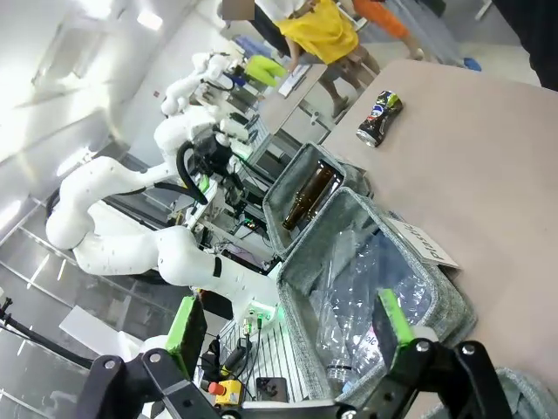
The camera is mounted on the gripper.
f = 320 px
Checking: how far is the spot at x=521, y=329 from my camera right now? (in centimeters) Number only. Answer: 25.8
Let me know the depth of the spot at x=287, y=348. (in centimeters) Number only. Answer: 81.6
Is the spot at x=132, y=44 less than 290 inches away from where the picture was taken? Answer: yes
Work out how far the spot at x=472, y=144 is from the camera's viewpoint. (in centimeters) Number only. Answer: 44.8
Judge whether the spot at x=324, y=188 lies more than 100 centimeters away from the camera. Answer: no
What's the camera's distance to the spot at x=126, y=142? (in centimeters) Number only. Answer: 495.5
